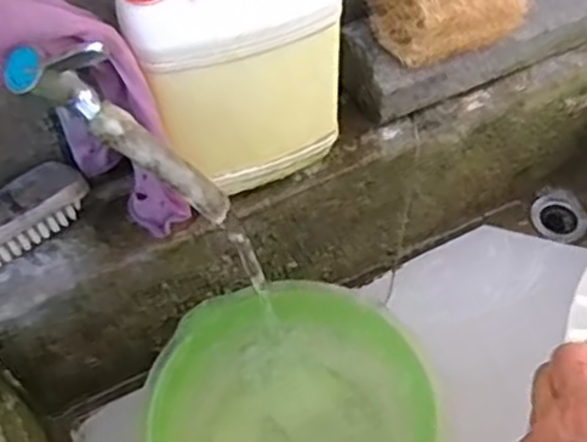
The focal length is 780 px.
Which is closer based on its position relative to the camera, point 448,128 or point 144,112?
point 144,112

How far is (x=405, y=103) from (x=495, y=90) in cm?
10.5

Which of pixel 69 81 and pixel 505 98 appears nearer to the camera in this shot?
pixel 69 81

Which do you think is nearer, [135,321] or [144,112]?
[144,112]

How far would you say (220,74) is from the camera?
0.513 metres

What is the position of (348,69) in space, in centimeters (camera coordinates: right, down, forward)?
(4.8, -13.1, 68.0)

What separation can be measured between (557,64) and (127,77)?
42.6 cm

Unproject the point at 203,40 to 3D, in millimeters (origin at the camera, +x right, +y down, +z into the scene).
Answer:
(-57, -113, 496)

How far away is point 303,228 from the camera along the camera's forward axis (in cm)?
68.8

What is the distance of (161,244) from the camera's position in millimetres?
620

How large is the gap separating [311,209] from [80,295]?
0.206 m

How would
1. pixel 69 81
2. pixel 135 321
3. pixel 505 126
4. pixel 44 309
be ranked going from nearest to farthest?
pixel 69 81, pixel 44 309, pixel 135 321, pixel 505 126

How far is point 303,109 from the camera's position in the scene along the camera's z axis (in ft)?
1.919

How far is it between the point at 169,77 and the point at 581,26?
16.11 inches

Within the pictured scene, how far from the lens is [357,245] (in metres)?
0.742

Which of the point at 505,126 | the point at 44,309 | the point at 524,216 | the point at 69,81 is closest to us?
the point at 69,81

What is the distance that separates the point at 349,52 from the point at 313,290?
0.685 ft

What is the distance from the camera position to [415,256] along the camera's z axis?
79.7 centimetres

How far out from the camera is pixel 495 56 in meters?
0.677

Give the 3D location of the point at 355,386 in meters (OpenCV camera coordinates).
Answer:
(0.054, 0.143, 0.670)

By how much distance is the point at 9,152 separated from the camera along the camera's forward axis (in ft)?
2.015

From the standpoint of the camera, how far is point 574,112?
0.770 m

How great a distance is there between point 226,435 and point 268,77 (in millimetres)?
302
